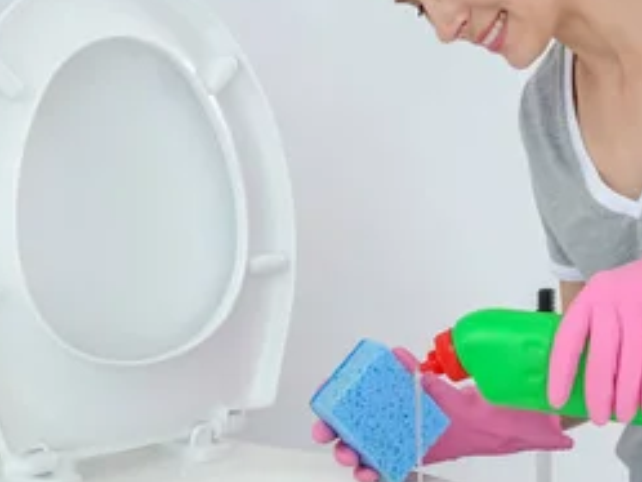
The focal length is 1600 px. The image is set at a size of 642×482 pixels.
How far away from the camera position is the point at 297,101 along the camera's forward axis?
1759mm

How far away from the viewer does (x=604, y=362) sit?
3.20ft

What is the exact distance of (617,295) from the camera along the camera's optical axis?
3.21ft

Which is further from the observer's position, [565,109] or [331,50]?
[331,50]

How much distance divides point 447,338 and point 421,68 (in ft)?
2.03

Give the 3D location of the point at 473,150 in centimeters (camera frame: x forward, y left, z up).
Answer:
(193, -18, 11)

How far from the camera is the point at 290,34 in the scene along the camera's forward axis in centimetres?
175

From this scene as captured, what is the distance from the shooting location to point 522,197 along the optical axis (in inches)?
77.8

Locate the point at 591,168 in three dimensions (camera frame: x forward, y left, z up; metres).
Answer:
(1.31, -0.22, 0.06)

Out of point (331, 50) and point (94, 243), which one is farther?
point (331, 50)

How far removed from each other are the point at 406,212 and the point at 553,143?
52 centimetres

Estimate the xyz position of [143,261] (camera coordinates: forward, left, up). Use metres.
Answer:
(1.44, 0.16, -0.02)

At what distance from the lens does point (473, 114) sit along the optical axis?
1.92 meters

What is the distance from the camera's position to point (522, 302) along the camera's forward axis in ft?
6.59

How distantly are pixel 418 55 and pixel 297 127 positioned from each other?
198 millimetres

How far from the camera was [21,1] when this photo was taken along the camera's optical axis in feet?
4.42

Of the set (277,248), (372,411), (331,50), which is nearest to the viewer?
(372,411)

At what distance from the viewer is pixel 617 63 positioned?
1308mm

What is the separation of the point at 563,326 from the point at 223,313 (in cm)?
53

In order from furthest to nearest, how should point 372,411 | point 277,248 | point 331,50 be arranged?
1. point 331,50
2. point 277,248
3. point 372,411

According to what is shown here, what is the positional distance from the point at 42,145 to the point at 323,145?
462mm

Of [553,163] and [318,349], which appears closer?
[553,163]

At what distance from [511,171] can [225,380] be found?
2.01 feet
